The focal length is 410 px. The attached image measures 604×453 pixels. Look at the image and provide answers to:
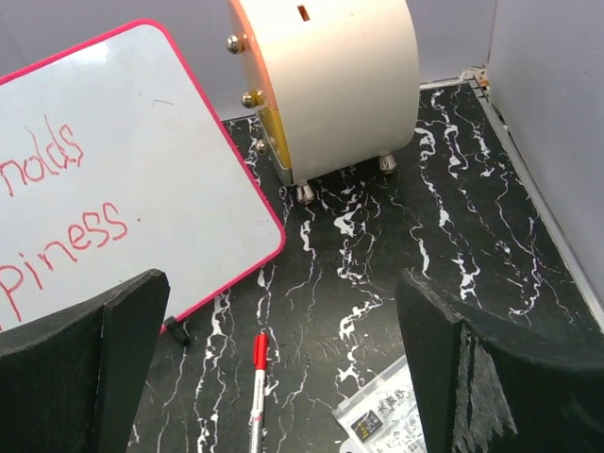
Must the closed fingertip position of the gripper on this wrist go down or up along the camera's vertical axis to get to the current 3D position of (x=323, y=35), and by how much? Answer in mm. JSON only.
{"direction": "up", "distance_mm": 212}

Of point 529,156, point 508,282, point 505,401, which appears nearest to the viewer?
point 505,401

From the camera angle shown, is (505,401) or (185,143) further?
(185,143)

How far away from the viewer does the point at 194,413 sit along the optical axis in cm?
40.8

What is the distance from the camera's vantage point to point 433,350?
0.356ft

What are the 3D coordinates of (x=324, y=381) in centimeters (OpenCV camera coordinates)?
(2.2, 15.5, 40.5)

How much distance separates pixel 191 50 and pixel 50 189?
15.51 inches

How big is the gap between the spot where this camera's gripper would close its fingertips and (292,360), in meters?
0.303

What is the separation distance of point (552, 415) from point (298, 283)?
1.424 feet

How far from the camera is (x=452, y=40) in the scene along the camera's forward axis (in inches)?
27.11

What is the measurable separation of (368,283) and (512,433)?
40.5 cm

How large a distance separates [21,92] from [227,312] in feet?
1.015

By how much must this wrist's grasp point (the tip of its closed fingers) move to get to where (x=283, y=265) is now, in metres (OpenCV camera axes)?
(-0.015, 0.030, 0.362)

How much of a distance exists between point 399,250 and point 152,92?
332 mm

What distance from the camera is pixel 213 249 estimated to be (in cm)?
46.5

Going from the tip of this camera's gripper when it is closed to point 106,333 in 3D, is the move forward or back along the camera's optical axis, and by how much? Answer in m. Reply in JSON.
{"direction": "back", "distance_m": 0.049}

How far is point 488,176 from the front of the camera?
54.9cm

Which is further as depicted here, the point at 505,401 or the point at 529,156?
the point at 529,156

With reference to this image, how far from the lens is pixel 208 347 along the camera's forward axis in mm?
455

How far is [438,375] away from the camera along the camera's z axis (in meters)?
0.106

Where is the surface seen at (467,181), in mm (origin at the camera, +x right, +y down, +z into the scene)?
(222, -60, 549)

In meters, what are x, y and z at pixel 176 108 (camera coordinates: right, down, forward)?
(-0.138, -0.129, 0.447)

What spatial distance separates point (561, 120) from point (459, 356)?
1.625 feet

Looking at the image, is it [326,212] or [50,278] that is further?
[326,212]

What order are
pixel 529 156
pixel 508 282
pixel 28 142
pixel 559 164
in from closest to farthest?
pixel 28 142
pixel 508 282
pixel 559 164
pixel 529 156

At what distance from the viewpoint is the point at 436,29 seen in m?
0.676

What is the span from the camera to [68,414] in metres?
0.084
